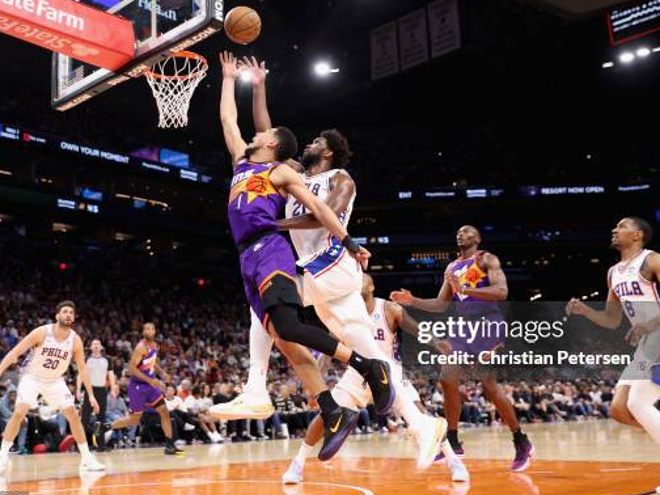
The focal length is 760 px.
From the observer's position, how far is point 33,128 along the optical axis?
2497 centimetres

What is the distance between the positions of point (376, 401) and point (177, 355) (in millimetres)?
16634

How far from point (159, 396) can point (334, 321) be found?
696cm

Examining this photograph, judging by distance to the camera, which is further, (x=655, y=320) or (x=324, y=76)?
(x=324, y=76)

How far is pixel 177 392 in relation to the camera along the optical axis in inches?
604

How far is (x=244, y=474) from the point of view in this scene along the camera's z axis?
7.31 m

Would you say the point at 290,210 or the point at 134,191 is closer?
the point at 290,210

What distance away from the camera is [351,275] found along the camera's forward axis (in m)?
4.96

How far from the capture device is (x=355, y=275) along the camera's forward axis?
497 cm

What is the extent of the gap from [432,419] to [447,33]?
19618mm

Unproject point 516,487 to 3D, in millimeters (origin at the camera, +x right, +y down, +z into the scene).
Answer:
(1390, 1790, 5686)

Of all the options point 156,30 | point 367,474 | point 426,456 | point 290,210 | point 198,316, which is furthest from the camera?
point 198,316

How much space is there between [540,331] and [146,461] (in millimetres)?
28184

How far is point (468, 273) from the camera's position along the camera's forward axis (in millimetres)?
7577

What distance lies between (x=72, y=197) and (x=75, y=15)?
19623 millimetres

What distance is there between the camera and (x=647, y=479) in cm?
617

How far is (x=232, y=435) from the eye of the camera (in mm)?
15644

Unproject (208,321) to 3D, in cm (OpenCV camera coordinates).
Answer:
(-415, 254, 2619)

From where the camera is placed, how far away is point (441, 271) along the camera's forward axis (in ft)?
123

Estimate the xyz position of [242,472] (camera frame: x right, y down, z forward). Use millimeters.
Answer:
(-870, 2244, 7629)

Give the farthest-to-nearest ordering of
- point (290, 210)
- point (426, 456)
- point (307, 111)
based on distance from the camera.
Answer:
point (307, 111) → point (290, 210) → point (426, 456)

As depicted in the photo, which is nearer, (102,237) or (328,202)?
(328,202)

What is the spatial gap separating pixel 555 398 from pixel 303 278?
19897mm
